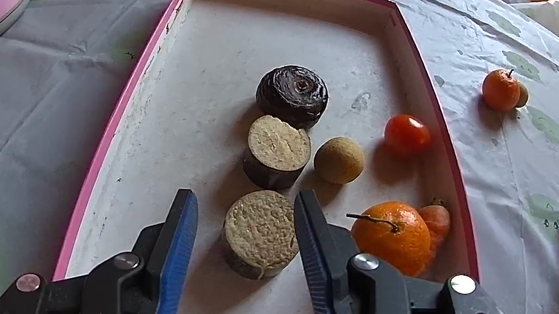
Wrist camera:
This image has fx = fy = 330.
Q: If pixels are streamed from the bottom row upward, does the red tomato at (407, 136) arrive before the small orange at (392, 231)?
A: No
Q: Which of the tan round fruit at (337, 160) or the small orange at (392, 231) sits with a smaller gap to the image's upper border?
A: The tan round fruit
